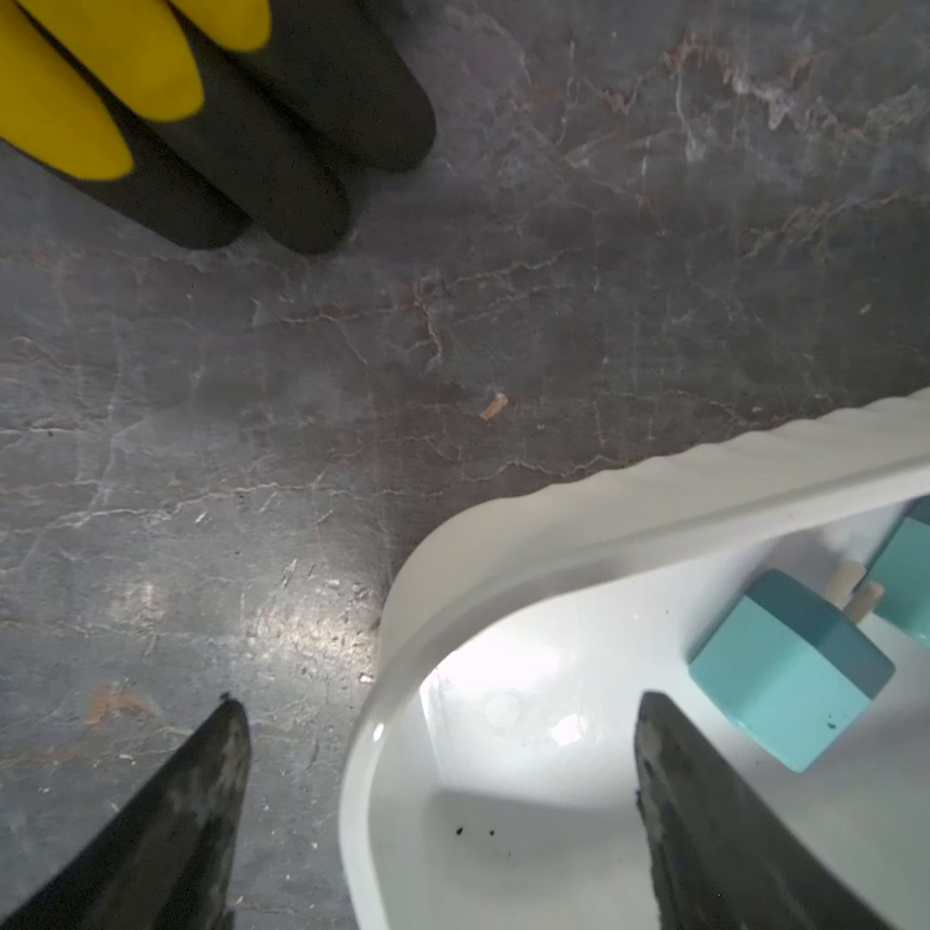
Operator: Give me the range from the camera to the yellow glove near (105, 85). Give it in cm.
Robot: 10.2cm
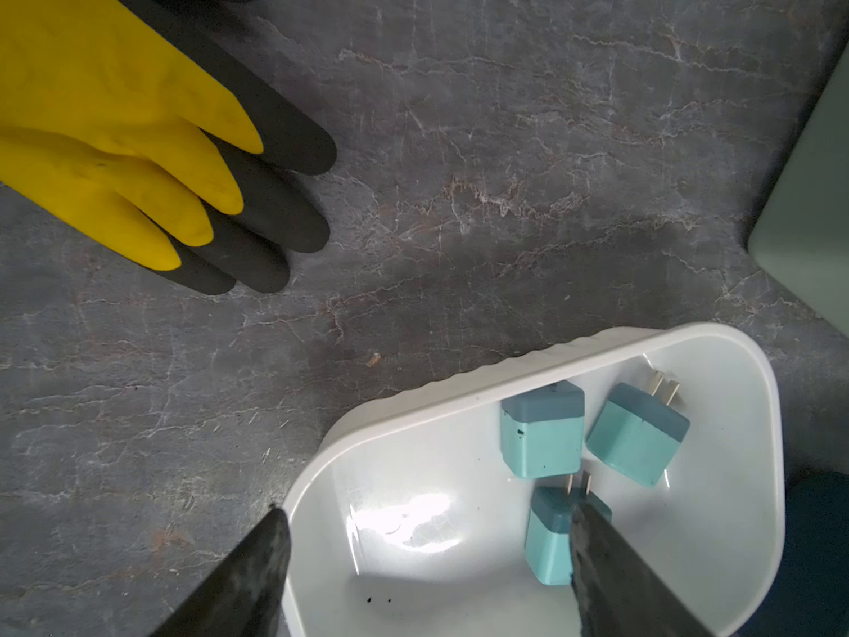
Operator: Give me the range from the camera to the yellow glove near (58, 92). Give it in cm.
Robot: 14.8cm
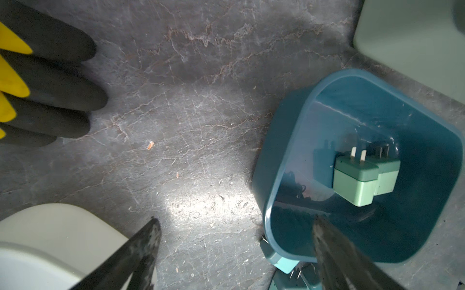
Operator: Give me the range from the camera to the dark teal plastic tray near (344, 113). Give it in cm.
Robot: 20.8cm
